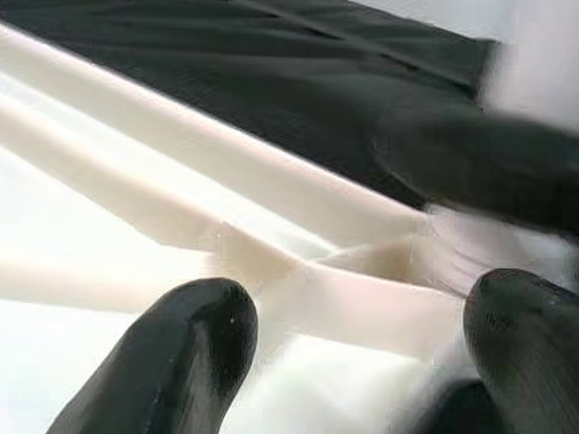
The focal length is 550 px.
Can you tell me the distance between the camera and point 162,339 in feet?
0.23

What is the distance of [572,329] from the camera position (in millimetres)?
68

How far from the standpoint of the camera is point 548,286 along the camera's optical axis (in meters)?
0.08

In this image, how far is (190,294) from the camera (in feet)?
0.28

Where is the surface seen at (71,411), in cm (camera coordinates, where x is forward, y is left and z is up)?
(6.3, 2.6, -2.3)

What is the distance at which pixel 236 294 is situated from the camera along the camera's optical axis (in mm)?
93

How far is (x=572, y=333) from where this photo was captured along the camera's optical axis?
2.66 inches

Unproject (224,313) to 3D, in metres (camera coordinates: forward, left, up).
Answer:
(0.086, 0.010, -0.015)

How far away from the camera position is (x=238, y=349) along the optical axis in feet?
0.30

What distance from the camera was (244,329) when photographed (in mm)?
93

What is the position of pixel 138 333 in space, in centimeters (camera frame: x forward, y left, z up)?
(7.2, 2.0, -1.5)

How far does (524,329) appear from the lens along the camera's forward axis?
0.08 metres
